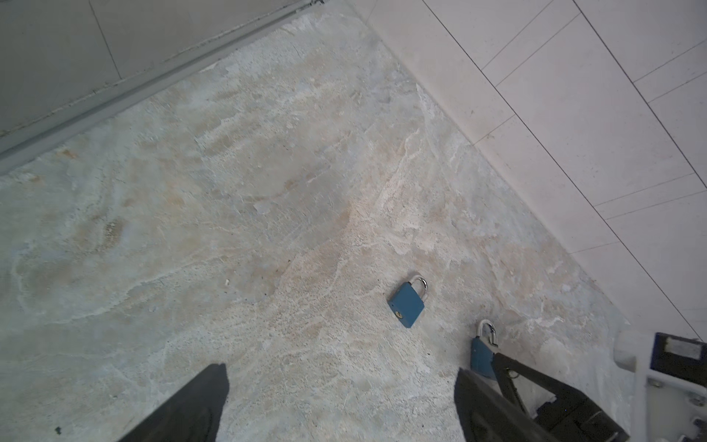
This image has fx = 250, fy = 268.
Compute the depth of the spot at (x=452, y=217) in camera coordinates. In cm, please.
39.6 cm
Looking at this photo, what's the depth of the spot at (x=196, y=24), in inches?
12.3 in
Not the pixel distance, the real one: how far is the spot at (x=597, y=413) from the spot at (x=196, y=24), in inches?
21.7 in
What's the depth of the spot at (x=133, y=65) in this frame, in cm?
27.9 cm
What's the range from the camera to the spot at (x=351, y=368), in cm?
25.6 cm
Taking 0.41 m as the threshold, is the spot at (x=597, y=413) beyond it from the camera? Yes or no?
No
